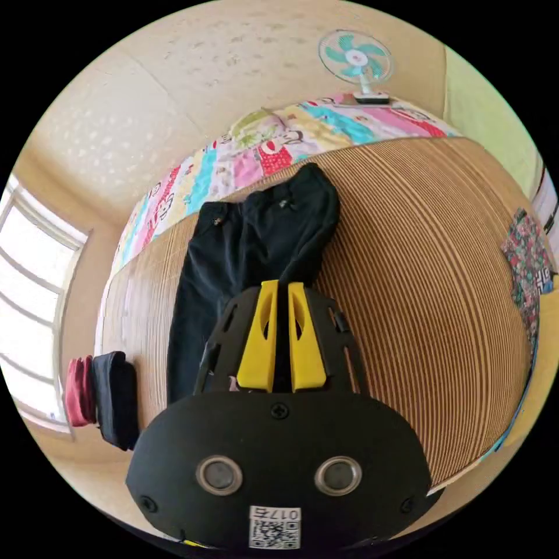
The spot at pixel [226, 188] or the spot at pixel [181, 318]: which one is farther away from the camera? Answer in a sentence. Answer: Of the pair the spot at pixel [226, 188] and the spot at pixel [181, 318], the one farther out is the spot at pixel [226, 188].
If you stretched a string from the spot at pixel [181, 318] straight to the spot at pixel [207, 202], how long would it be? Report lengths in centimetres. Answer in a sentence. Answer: The spot at pixel [207, 202] lies at a distance from the spot at pixel [181, 318] of about 37.2 cm.
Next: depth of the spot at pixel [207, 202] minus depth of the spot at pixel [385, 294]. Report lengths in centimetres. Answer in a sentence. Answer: Subtracting the depth of the spot at pixel [385, 294] from that of the spot at pixel [207, 202] gives 22.8 cm.
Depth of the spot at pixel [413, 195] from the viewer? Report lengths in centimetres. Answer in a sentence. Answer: The range from the camera to the spot at pixel [413, 195] is 26.5 cm.
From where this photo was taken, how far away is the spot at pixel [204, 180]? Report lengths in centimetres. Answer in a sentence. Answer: The estimated depth of the spot at pixel [204, 180] from the camera is 63.5 cm.
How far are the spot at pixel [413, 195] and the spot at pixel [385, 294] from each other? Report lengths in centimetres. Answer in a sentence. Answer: The estimated distance from the spot at pixel [385, 294] to the spot at pixel [413, 195] is 25.5 cm.
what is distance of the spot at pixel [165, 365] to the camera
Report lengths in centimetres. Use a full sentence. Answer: The camera's distance to the spot at pixel [165, 365] comes out to 36.7 cm.
